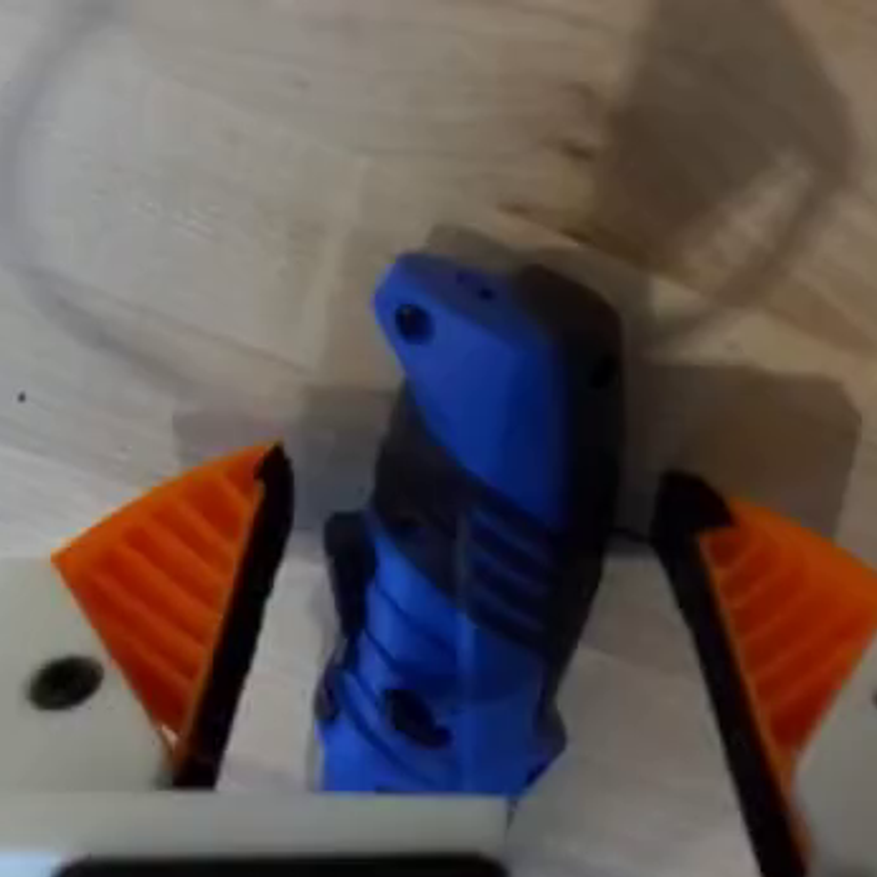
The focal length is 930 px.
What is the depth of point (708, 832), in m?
0.26
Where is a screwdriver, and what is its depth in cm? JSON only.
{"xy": [470, 571], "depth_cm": 17.0}
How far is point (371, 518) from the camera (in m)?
0.18
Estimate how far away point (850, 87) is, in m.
0.16
